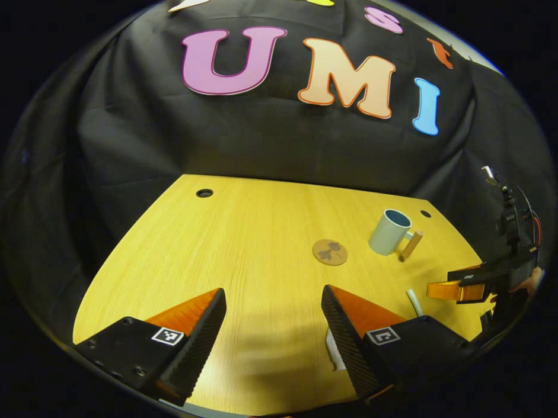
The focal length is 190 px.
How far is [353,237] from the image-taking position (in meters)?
0.452

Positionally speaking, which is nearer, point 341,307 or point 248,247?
point 341,307

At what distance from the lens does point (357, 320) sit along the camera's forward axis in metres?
0.085

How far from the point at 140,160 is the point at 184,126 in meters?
0.216

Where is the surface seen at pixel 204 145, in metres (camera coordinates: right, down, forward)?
(-0.246, -0.240, 0.567)

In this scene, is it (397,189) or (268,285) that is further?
(397,189)

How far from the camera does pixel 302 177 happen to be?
66.2 cm

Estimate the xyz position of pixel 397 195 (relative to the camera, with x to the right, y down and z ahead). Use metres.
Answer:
(0.512, -0.070, 0.704)

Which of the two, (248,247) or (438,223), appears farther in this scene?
(438,223)

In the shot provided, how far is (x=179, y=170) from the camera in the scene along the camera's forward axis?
2.042ft

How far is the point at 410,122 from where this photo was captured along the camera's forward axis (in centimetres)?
50.0

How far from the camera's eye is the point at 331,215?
0.532m

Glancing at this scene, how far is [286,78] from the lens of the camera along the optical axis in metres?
0.430

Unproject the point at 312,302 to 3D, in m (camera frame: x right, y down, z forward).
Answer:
(0.058, 0.180, 0.283)

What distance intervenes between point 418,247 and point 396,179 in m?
0.358

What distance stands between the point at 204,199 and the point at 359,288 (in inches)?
18.50

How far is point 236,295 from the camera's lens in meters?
0.278

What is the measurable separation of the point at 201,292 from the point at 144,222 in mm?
267

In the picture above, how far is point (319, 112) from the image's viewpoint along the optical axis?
0.506 meters

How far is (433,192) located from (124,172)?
4.119 feet

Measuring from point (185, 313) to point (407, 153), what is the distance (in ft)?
2.636

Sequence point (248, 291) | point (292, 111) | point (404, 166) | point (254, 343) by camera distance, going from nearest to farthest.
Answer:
point (254, 343)
point (248, 291)
point (292, 111)
point (404, 166)

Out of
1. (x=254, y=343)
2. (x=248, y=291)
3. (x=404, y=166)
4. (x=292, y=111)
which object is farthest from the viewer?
(x=404, y=166)
